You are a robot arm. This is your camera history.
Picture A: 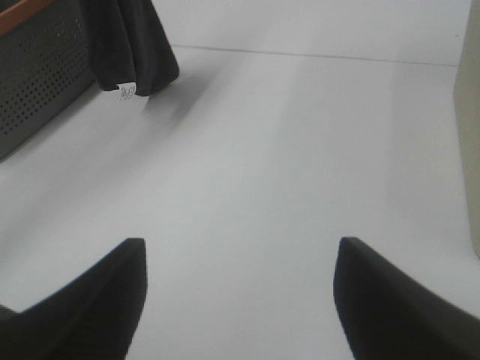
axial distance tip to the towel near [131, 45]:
16.7 inches
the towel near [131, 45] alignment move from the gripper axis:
5.3 inches left; 1.8 inches up
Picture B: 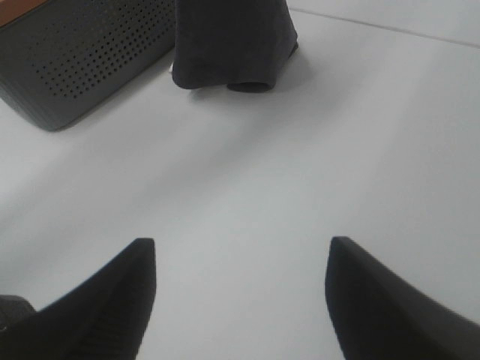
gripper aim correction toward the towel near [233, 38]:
0.0 inches left; 2.3 inches up
